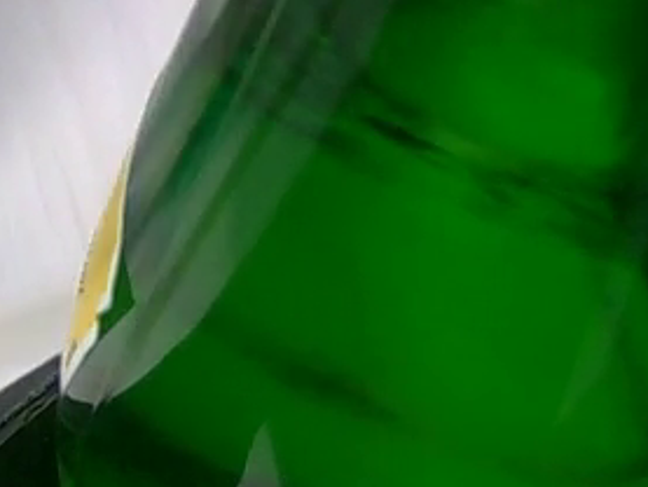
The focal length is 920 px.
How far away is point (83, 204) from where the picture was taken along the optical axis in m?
0.288

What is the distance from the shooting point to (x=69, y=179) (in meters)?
0.292

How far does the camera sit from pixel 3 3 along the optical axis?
0.318 meters

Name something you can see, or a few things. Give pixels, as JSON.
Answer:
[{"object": "green bottle", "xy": [436, 209]}]

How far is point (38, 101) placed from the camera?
30.3 centimetres

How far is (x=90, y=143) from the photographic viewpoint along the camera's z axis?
29.6 cm

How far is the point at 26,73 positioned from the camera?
30.7 centimetres

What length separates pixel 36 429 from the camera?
11.1 cm
